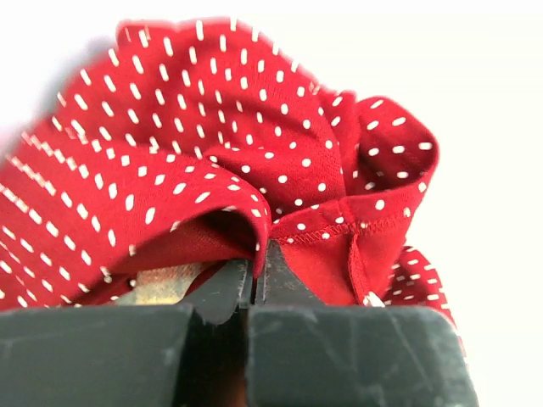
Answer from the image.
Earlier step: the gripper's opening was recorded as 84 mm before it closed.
I'm wondering how far the surface at (98, 119) is from the surface at (172, 143). Use cm.
Close to 3.6 cm.
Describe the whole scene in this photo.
A dark two-fingered gripper at the bottom is pinching a crumpled piece of red fabric covered in small white dots. A stitched seam shows on the cloth, and the background is plain and very pale.
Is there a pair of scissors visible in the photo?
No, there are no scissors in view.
Less than 10 cm between the lens and the dotted red skirt at (212, 144)? (Y/N)
N
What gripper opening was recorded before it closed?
84 mm
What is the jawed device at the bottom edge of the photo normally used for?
It is a gripper, used for grasping and holding objects.
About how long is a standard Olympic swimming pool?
A standard Olympic swimming pool is 50 metres long.
What is the distance between the dotted red skirt at (212, 144) and the surface at (161, 54), measured point to point? Use cm.
approx 4.7 cm
